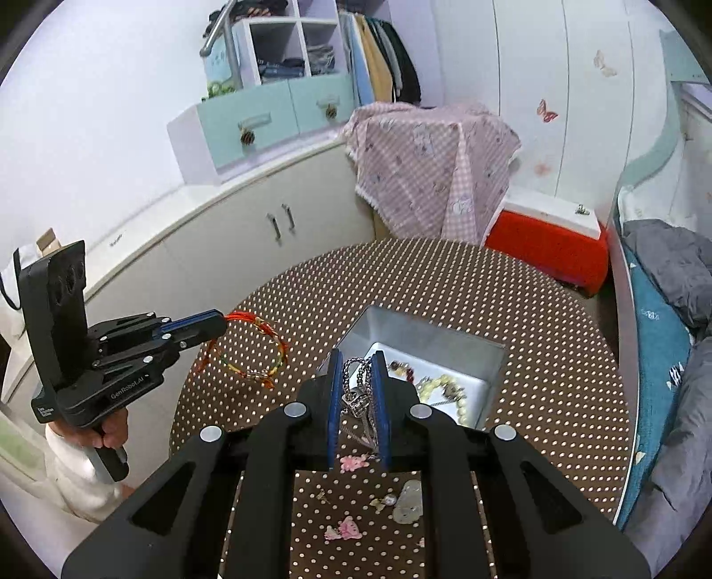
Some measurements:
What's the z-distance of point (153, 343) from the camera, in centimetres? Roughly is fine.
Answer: 15 cm.
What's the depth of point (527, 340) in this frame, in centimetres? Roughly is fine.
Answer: 28 cm.
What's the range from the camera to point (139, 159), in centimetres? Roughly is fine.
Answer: 77 cm.
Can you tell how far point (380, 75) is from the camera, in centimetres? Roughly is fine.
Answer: 99 cm.
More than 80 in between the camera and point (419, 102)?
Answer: No.
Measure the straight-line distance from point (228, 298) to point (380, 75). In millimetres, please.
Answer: 1165 mm.
